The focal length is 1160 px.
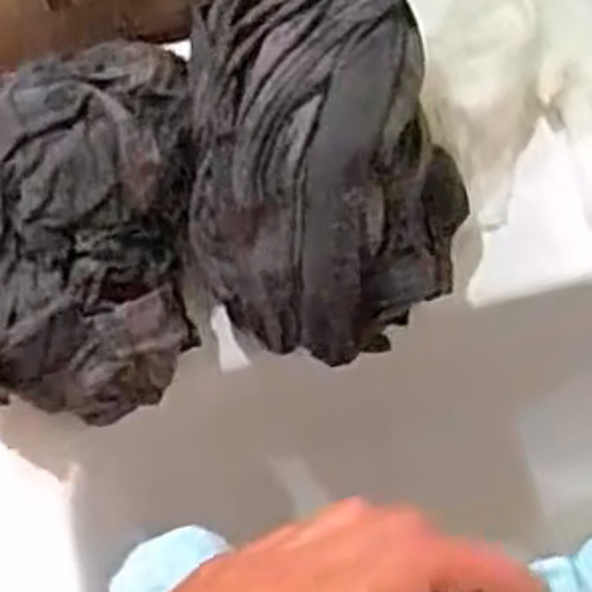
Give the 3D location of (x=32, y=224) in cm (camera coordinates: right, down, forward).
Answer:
(-9.7, -2.6, 42.1)

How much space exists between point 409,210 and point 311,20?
0.08 m

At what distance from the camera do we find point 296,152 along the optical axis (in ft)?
1.37

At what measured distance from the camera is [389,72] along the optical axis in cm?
42.2

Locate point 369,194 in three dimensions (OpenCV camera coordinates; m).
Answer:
(0.026, -0.037, 0.415)

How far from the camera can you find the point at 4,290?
425 millimetres

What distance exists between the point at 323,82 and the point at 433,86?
0.276 ft

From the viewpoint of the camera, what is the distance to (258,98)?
16.70 inches

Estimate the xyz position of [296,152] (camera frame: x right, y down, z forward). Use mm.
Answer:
(0, -52, 417)

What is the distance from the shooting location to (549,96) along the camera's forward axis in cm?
50.1

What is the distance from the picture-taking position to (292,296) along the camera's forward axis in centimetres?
42.8

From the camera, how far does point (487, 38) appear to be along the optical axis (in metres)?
0.50

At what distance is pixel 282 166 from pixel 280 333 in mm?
67

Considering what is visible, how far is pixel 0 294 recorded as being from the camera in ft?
1.40

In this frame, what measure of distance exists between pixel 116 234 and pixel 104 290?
2.1 cm

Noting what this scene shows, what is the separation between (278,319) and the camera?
0.44m

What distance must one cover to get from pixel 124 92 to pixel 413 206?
117 mm
